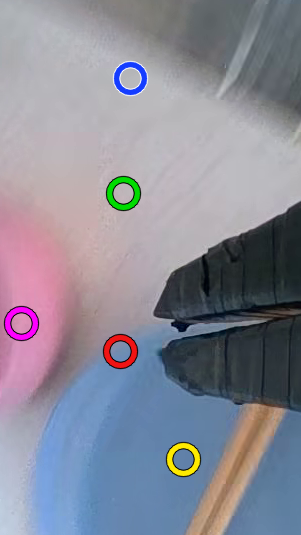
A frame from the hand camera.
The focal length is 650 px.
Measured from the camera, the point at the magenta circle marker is 247 mm away.
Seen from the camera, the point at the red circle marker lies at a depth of 262 mm.
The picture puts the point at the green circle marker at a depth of 276 mm.
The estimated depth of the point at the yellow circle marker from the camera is 261 mm.
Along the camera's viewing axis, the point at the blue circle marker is 273 mm out.
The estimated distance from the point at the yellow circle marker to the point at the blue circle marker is 154 mm.
